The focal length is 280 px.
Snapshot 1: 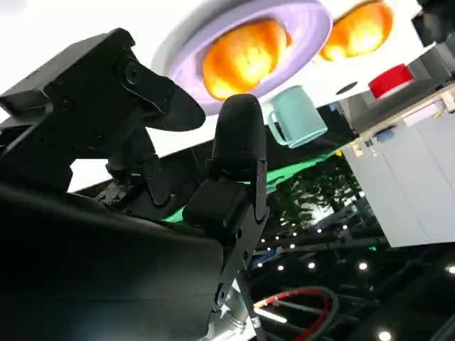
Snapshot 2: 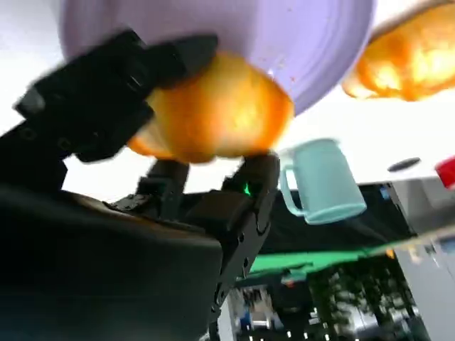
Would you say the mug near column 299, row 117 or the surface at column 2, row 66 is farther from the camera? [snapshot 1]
the mug near column 299, row 117
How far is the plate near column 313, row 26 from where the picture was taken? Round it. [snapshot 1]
30 cm
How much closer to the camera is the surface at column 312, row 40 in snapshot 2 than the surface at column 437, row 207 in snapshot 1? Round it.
198 cm
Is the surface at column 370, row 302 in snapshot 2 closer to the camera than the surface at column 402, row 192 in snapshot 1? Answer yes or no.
no
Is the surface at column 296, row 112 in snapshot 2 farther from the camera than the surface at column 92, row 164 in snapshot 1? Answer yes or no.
no
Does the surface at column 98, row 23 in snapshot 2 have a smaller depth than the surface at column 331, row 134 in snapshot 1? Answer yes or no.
yes
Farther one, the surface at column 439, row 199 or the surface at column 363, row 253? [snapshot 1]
the surface at column 363, row 253
